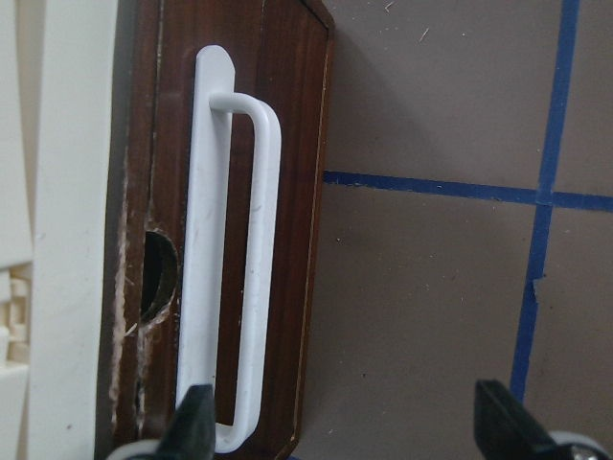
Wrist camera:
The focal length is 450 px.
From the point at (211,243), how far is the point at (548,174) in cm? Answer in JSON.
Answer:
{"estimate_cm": 22.6}
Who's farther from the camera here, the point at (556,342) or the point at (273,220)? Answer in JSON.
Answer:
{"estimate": "point at (556,342)"}
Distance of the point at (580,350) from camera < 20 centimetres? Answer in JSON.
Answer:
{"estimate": false}
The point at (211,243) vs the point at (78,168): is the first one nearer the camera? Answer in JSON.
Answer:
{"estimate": false}
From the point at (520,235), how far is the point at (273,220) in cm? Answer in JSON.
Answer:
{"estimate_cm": 19.0}
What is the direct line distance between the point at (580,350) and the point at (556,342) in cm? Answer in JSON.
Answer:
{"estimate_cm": 1.5}
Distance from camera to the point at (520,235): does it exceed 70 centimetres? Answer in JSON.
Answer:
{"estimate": false}
